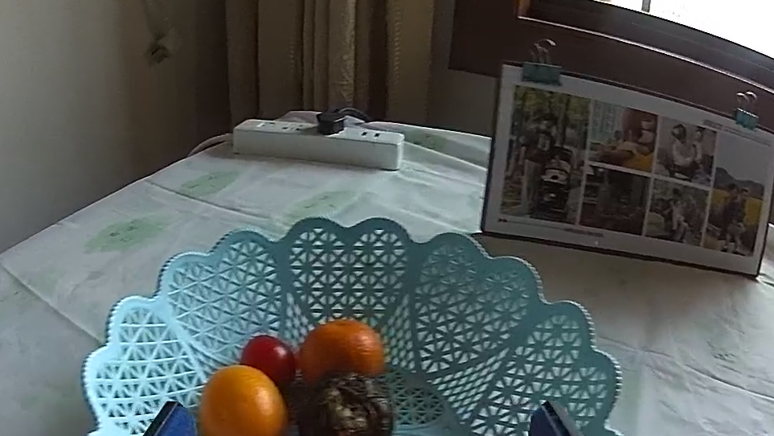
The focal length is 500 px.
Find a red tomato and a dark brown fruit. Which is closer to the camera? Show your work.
Red tomato: at (269, 355), depth: about 22.8 cm
Dark brown fruit: at (346, 418), depth: about 18.9 cm
Depths: 18.9 < 22.8
Closer: dark brown fruit
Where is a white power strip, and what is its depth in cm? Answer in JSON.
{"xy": [319, 141], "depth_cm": 50.7}
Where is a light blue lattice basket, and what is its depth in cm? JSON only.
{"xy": [491, 314], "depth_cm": 25.2}
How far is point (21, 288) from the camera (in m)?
0.30
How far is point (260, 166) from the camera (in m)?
0.49
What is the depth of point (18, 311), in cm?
27.7
